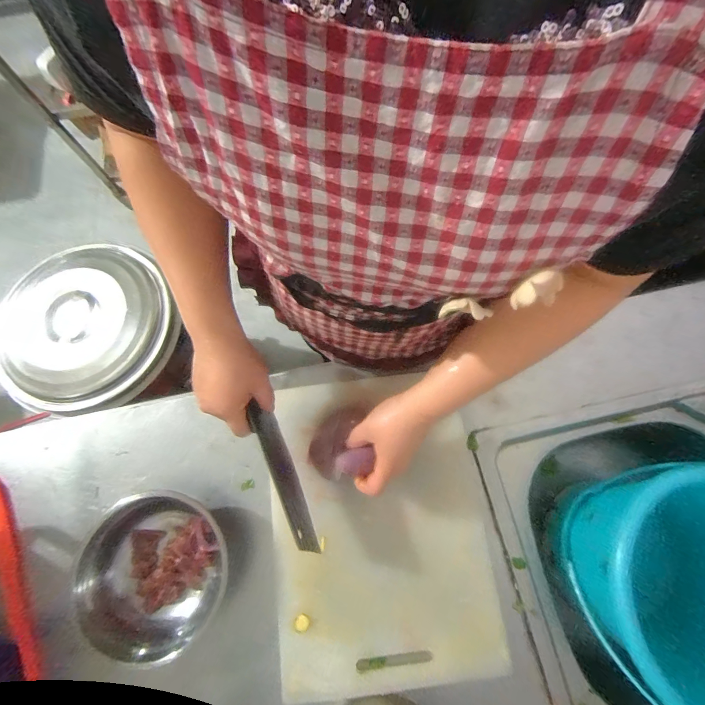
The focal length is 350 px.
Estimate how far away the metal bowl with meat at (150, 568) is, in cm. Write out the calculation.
Edge pixels: (151, 492), (151, 666)
True size ≈ 21.5 cm
Size in pixels = 666 - 492 = 174 px
Distance = focal length * true size / size in pixels = 350 * 21.5 / 174 = 43.2 cm
